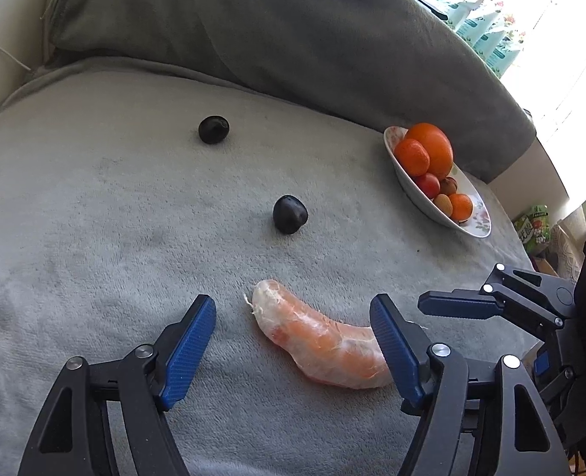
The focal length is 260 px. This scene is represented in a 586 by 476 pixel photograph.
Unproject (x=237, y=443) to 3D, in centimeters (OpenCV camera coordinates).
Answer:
(-2.5, 9.3, 9.0)

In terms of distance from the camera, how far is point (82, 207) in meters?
0.120

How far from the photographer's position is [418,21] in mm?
196

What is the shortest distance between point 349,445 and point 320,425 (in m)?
0.022

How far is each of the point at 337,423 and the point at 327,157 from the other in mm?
221

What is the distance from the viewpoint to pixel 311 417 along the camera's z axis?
0.109 meters

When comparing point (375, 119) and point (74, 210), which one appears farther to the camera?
point (375, 119)

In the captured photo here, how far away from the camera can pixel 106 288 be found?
105 millimetres

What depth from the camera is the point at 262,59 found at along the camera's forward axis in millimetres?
239

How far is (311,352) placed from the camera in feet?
0.372

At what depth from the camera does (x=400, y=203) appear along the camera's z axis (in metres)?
0.255

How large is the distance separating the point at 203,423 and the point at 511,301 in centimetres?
18.5

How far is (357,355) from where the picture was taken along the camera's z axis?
112 mm

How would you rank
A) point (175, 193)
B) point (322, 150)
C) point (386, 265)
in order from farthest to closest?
1. point (322, 150)
2. point (386, 265)
3. point (175, 193)

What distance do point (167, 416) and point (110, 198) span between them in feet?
0.415

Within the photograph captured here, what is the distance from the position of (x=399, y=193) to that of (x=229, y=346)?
9.01 inches

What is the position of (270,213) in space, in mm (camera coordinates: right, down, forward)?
(-15, -17, 177)

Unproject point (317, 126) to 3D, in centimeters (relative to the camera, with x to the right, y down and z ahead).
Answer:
(2.7, -12.6, 27.7)

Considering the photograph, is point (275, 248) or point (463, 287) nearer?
point (275, 248)

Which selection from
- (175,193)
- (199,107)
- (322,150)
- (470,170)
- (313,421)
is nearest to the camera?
(313,421)

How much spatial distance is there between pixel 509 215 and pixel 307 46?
2.638 feet

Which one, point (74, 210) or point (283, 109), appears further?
point (283, 109)

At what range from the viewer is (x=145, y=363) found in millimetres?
67
